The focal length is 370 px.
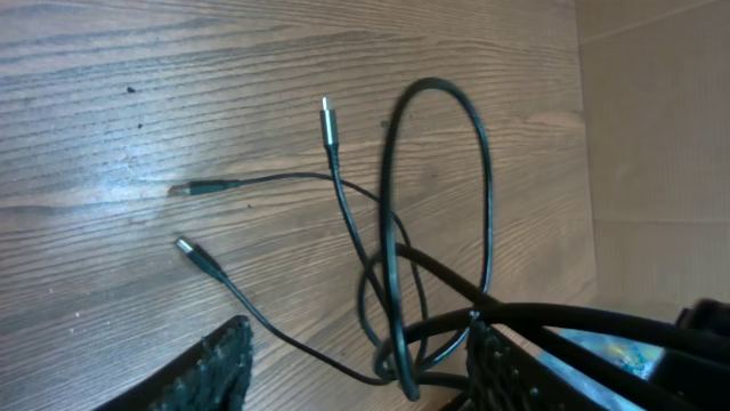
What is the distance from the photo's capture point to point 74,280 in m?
0.249

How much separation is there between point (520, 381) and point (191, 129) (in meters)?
0.299

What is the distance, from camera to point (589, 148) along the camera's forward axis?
0.795 metres

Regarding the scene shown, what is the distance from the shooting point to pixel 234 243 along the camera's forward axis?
12.53 inches

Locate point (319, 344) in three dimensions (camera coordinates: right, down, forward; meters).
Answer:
(-0.047, 0.140, 0.375)

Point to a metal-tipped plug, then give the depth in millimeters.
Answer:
[327, 120], 377 millimeters

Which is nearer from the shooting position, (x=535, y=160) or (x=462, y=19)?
(x=462, y=19)

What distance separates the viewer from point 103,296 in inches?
10.20

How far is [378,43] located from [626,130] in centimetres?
60.0

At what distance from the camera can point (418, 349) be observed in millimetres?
461

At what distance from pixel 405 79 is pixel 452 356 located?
373 mm

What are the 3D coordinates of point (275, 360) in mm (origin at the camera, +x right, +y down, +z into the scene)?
(-84, 143, 344)

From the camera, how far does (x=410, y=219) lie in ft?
1.494

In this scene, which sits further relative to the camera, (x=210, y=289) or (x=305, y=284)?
(x=305, y=284)

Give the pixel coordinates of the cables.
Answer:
[392,284]

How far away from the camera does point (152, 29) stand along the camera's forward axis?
27.6 centimetres

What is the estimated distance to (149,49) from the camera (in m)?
0.276

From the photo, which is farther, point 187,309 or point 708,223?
point 708,223

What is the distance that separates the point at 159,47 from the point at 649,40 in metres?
0.816
